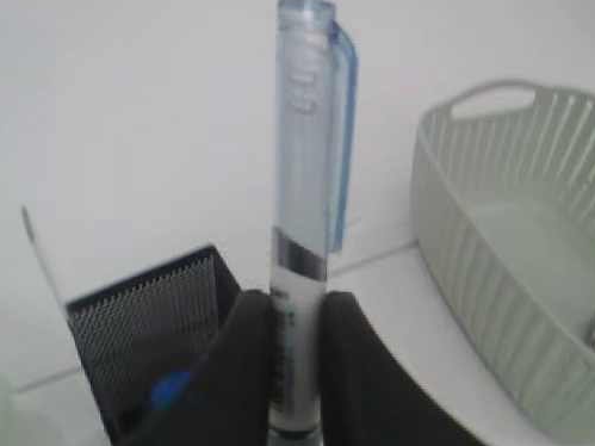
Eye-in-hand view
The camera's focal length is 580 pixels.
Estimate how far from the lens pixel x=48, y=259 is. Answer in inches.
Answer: about 15.8 in
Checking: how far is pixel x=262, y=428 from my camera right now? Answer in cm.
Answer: about 9.8 cm
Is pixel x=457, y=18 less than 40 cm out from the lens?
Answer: no
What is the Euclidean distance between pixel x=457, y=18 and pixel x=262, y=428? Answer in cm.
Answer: about 65.2 cm
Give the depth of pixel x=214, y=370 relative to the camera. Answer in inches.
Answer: about 3.5 in
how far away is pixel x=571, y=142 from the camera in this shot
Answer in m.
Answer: about 0.429 m
